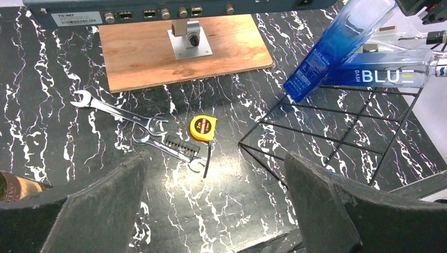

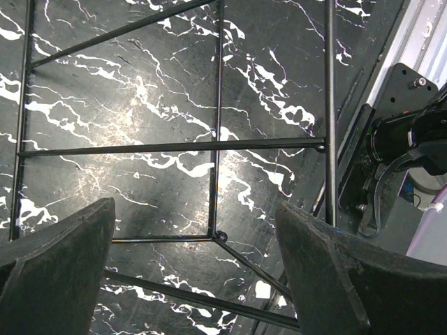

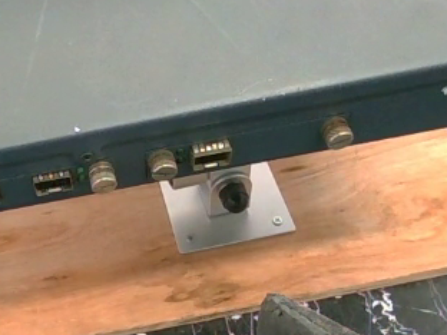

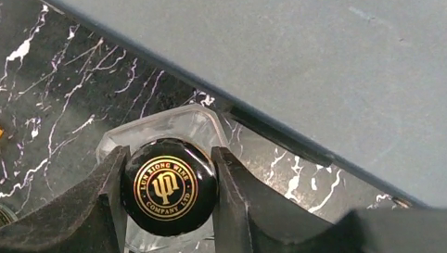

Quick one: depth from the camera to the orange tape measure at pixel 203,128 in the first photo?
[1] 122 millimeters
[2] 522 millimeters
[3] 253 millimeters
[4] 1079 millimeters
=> 2
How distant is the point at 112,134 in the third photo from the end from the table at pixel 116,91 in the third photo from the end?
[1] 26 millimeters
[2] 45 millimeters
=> 2
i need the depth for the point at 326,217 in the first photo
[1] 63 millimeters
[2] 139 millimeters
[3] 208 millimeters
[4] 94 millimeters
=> 4
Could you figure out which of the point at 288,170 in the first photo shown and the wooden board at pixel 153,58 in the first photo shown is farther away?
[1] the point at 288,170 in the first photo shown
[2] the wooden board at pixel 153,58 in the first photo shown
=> 2
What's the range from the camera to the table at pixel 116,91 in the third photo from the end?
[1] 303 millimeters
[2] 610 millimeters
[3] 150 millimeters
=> 1
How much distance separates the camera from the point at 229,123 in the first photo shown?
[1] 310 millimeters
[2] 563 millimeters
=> 2
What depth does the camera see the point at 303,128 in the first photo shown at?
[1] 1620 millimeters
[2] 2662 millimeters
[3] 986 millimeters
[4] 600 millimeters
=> 4
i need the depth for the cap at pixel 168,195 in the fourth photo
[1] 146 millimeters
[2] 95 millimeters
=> 2
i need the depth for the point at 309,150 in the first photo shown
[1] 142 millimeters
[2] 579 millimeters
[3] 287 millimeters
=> 2
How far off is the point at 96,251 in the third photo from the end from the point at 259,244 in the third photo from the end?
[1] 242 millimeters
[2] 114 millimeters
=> 1
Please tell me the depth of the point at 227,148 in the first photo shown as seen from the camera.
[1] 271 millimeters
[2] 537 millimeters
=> 2
